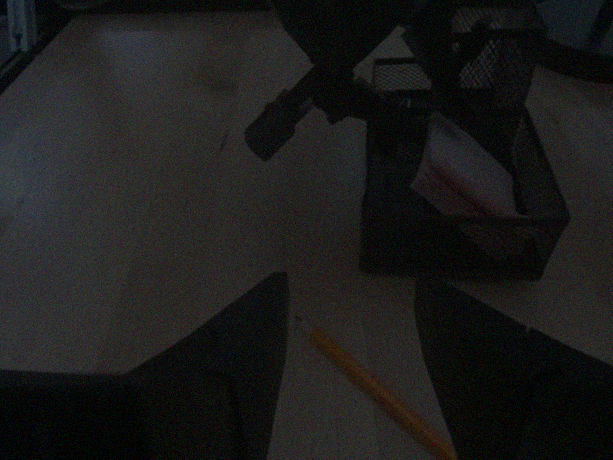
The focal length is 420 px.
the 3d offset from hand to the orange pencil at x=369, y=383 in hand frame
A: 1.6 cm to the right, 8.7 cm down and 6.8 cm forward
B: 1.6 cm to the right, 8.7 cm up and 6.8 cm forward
A
